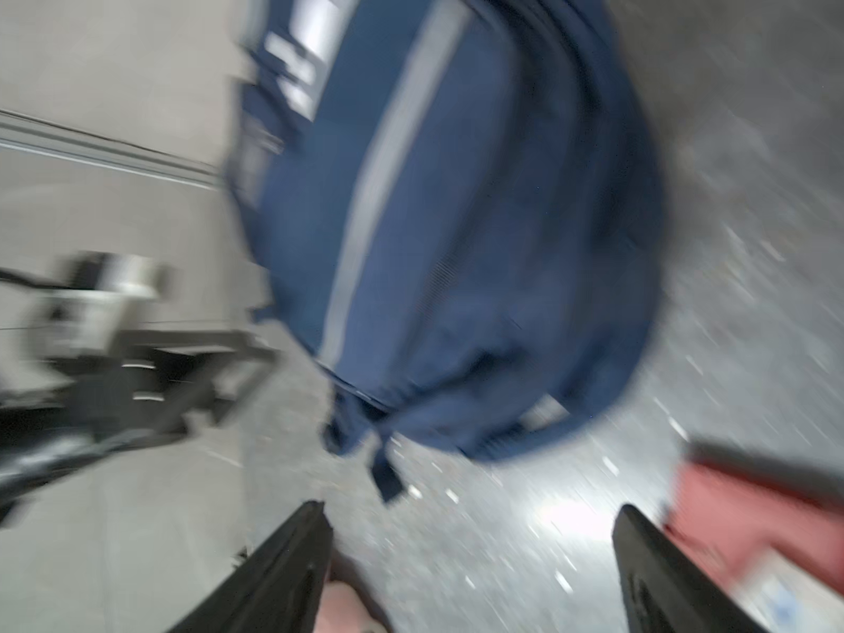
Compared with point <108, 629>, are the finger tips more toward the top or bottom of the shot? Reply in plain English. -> The finger tips are closer to the top edge than point <108, 629>.
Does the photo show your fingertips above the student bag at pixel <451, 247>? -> No.
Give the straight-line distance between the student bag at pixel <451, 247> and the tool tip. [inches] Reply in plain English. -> The gap from the gripper tips to the student bag at pixel <451, 247> is around 4.9 in.
